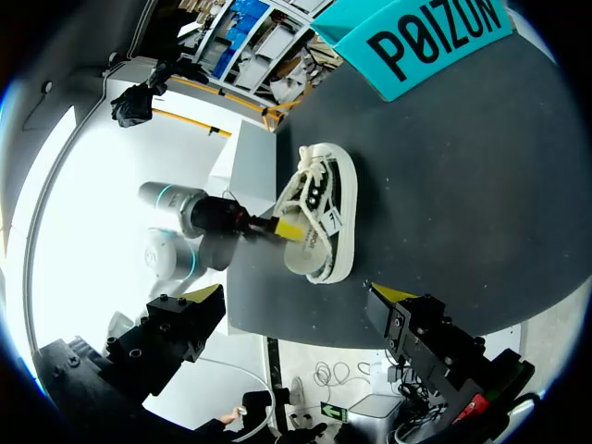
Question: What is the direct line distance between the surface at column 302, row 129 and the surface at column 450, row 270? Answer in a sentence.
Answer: They're about 50.0 centimetres apart.

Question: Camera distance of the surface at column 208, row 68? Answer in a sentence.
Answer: The depth is 172.2 centimetres.

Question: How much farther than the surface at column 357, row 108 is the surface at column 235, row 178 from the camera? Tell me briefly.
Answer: 12.3 centimetres farther.

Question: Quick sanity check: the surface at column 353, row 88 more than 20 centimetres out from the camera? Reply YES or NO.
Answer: YES

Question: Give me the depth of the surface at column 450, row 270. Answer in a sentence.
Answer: The surface at column 450, row 270 sits about 17.6 centimetres away.

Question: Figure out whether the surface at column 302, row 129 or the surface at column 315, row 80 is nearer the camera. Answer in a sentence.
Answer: It looks like the surface at column 302, row 129 is nearer.

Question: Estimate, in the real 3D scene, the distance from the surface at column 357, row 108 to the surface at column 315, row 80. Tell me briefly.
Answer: Approximately 154.5 centimetres.

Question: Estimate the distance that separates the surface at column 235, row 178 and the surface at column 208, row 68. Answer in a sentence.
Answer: My estimate is 238.2 centimetres.

